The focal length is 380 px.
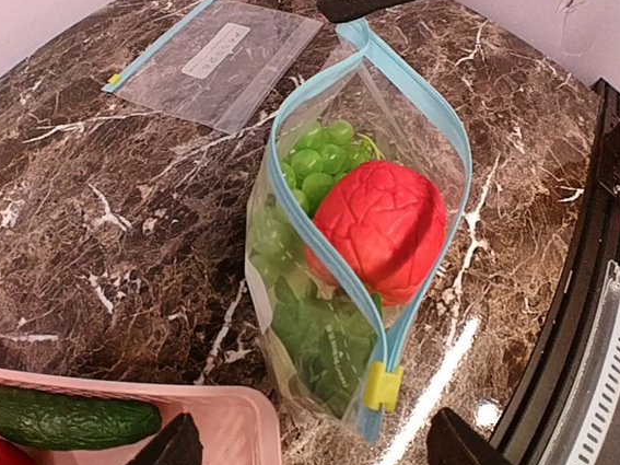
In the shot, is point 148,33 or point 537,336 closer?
point 537,336

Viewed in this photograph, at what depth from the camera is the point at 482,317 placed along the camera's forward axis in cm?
29.0

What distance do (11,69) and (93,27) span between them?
0.14m

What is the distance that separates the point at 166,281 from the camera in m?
0.28

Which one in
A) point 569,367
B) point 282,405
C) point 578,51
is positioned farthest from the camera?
point 578,51

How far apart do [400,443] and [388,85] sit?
0.789 feet

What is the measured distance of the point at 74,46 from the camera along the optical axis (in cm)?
39.8

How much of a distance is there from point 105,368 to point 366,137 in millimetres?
246

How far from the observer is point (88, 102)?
0.35 m

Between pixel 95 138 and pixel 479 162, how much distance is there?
0.40 meters

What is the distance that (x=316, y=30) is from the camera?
437 millimetres

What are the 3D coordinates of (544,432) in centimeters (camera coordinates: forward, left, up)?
(24.6, -20.1, -17.1)

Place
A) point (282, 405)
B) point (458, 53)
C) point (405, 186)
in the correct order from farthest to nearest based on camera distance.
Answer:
point (458, 53)
point (282, 405)
point (405, 186)

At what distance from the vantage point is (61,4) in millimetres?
409

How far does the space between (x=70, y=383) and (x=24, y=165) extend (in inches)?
10.70

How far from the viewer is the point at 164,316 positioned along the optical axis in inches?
10.47

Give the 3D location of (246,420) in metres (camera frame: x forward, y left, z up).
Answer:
(0.239, 0.044, -0.132)

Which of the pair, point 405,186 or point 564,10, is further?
point 564,10

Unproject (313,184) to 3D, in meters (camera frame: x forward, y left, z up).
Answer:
(0.192, -0.002, 0.025)

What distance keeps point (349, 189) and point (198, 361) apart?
0.18m

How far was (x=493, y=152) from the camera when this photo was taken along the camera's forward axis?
0.38 metres

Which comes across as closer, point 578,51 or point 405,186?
point 405,186

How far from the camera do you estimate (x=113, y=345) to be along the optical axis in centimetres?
25.1
